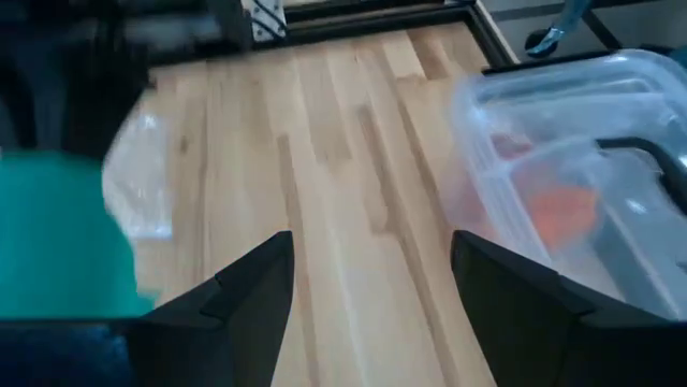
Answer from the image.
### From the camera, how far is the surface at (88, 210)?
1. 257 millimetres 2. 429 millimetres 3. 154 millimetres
3.

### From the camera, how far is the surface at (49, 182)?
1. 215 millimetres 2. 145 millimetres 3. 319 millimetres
2.

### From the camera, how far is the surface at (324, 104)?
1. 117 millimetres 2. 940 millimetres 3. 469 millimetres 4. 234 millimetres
3.

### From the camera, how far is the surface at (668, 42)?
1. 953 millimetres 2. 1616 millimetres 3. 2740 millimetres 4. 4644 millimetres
2.

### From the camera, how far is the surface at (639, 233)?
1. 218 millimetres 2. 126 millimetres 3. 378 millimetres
1.

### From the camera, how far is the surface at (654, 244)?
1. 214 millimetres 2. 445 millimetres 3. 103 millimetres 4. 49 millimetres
1.

